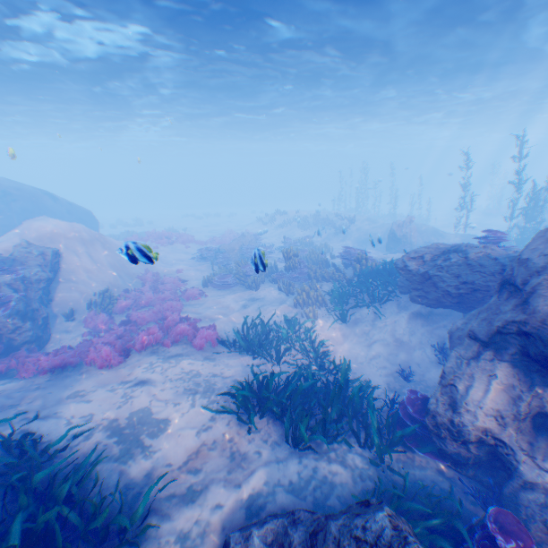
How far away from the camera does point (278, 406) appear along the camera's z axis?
690 cm

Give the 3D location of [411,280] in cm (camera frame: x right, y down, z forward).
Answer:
(465, 23, 962)

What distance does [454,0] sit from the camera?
474 inches

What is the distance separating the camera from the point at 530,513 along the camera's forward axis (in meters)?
4.80

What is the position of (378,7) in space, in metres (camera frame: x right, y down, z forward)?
(4.52, -11.53, 12.44)

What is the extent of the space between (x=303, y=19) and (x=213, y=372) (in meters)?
15.7

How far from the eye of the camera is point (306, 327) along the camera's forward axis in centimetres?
1069

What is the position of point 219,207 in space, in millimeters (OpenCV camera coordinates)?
(-12894, -15862, 68593)

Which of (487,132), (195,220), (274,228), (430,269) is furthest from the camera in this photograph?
(487,132)

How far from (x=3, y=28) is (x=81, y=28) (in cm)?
349

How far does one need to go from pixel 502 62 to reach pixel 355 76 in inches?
370

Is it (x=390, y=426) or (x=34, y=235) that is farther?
(x=34, y=235)

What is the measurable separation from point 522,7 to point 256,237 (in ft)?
62.9

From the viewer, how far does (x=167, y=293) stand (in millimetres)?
15199

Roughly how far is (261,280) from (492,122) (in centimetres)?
4440

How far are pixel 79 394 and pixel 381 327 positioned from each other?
976 centimetres

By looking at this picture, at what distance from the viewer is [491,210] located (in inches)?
1568

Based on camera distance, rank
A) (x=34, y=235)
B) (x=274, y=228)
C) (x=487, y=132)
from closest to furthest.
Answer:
(x=34, y=235)
(x=274, y=228)
(x=487, y=132)

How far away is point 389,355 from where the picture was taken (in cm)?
987

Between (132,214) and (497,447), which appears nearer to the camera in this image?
(497,447)

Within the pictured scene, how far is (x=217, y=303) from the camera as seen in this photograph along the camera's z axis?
14442 mm

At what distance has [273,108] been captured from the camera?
29.6 m
